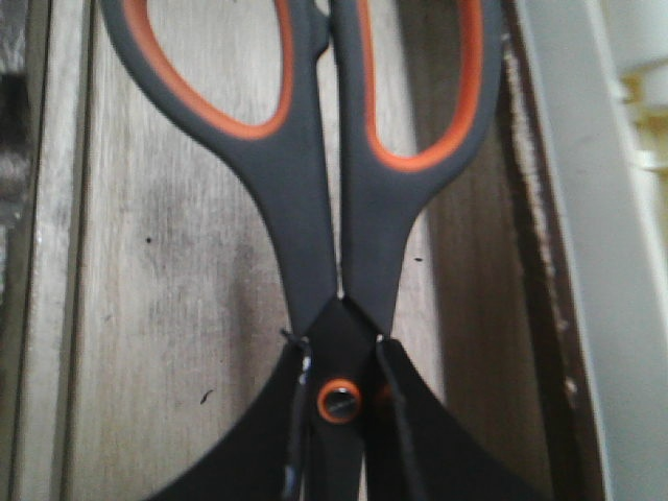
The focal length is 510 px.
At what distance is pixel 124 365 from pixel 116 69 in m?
0.13

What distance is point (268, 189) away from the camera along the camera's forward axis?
106 millimetres

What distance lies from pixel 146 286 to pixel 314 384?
0.13m

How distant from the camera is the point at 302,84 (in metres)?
0.10

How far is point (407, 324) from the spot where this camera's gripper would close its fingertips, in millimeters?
115

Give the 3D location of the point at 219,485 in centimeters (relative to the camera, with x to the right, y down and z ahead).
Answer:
(-1.5, 3.1, 6.6)

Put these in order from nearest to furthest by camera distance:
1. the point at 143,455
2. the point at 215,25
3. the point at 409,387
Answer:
1. the point at 409,387
2. the point at 143,455
3. the point at 215,25

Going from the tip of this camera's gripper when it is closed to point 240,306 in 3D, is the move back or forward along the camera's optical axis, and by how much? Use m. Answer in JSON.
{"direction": "forward", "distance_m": 0.105}

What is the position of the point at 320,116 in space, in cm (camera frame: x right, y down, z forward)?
(-0.4, -2.6, 10.7)

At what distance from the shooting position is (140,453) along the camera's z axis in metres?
0.20

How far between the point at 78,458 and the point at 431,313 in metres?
0.15

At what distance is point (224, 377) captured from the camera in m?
0.21

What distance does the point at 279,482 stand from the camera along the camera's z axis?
0.07 metres

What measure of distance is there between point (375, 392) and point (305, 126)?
5.4cm

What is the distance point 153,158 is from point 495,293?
16.7cm

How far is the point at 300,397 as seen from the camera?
90 millimetres

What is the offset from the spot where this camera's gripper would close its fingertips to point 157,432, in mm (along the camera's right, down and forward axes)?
(-72, 44, 86)

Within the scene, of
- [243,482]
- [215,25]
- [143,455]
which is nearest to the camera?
[243,482]

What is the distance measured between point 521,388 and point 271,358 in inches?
4.46

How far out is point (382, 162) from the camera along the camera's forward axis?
10.6 centimetres

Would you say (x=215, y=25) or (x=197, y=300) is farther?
(x=215, y=25)

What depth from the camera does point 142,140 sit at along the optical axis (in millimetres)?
229

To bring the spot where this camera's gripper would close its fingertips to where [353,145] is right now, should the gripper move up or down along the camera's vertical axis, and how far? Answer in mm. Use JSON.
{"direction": "up", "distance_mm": 51}

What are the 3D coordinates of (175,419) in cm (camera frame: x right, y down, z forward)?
(-6.5, 7.2, 20.6)

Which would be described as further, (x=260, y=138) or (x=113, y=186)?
(x=113, y=186)

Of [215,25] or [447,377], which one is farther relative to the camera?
[215,25]

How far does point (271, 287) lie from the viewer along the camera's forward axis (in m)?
0.23
